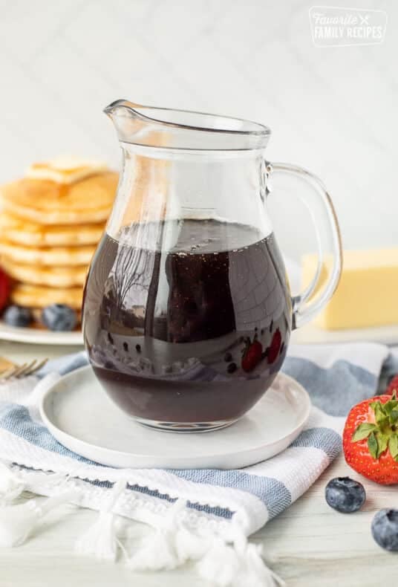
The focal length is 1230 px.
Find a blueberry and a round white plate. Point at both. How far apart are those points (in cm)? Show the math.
Blueberry: at (344, 495), depth ≈ 49.7 cm
Round white plate: at (169, 449), depth ≈ 52.3 cm
Difference in the image plane ≈ 7.3 cm
Depth difference = 52.3 - 49.7 = 2.6 cm
Distance = sqrt(difference in the image plane^2 + depth difference^2) = sqrt(7.3^2 + 2.6^2) = 7.7 cm
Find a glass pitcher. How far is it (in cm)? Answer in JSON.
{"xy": [194, 270], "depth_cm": 50.2}
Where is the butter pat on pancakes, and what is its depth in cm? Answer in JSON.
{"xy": [64, 169], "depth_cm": 74.5}
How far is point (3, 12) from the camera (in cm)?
84.9
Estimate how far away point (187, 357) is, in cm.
50.6
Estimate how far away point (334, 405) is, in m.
0.595
